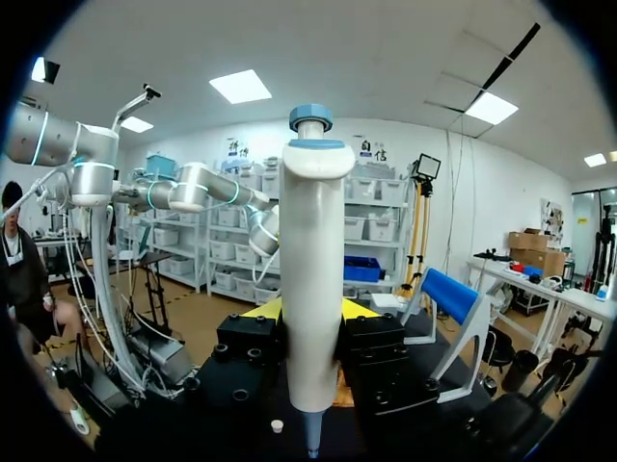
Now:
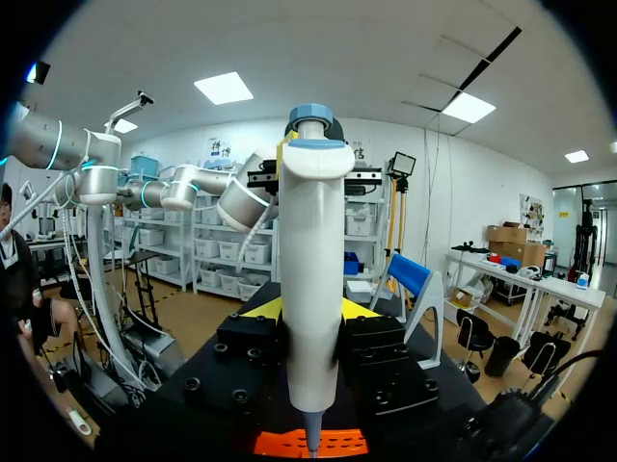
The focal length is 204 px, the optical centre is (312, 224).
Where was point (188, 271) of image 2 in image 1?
[202, 273]
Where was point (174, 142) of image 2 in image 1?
[191, 142]
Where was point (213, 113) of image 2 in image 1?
[230, 112]
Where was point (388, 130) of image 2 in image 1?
[410, 131]
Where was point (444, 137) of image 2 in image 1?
[467, 139]
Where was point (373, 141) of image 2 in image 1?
[395, 143]
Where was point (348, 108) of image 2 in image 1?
[368, 109]
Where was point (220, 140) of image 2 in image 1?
[238, 140]
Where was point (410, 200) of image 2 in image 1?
[434, 205]
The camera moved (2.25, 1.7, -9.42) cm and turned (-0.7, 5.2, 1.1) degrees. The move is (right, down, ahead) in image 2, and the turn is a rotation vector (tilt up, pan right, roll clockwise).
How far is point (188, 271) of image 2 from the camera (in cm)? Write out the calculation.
In image 1: (202, 273)
Lens distortion: too large to triangulate
Depth: about 254.1 cm
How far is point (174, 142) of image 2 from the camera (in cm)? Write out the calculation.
In image 1: (191, 142)
Lens distortion: too large to triangulate
Depth: about 290.1 cm
